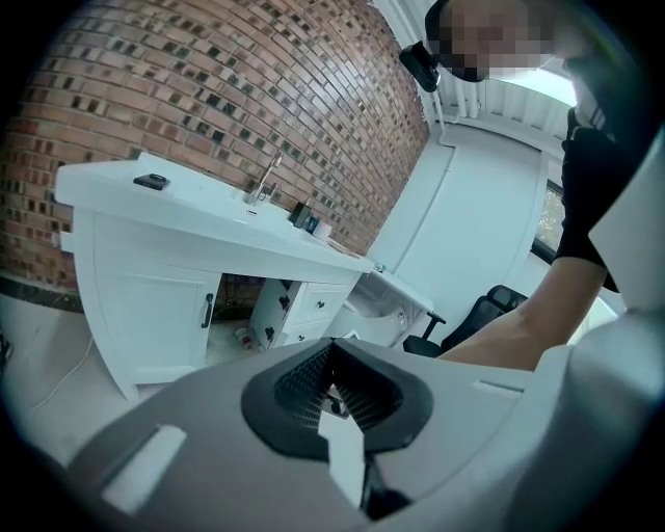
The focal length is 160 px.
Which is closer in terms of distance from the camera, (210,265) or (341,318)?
(210,265)

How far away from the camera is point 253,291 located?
917mm

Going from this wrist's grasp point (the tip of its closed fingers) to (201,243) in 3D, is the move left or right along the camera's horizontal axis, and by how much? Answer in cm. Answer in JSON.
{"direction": "left", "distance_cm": 27.8}

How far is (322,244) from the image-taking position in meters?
0.79

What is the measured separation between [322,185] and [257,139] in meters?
0.47

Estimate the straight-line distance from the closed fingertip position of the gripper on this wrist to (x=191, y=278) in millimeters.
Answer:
369

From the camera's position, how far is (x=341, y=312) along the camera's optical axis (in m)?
1.16

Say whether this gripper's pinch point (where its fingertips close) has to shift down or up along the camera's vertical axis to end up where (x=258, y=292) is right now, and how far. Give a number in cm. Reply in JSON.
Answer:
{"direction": "down", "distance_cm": 13.5}

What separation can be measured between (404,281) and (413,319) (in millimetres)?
562

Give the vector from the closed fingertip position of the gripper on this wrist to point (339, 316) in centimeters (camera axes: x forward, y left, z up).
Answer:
(105.3, -4.6, -35.4)

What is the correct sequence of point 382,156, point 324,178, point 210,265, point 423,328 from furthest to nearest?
point 423,328 → point 382,156 → point 324,178 → point 210,265

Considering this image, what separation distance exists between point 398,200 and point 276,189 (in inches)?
55.02

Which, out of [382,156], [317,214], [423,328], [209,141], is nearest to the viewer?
[209,141]

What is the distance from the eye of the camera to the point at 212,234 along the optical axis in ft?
0.79

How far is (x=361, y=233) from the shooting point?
150.7 centimetres

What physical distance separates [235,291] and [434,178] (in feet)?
6.85

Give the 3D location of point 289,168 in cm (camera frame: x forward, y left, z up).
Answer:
(74.2, 22.7, 50.2)

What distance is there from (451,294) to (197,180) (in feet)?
6.11

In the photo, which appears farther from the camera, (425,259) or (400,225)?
(400,225)

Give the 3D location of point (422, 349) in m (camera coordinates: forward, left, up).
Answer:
(0.911, -0.619, -0.595)

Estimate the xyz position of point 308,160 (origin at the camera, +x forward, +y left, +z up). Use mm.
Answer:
(780, 135, 576)

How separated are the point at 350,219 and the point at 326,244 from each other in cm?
57.1

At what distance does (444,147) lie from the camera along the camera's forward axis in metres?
1.35

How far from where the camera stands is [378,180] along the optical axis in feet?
4.14

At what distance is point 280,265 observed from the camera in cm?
43.6

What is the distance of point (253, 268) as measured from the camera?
383 millimetres
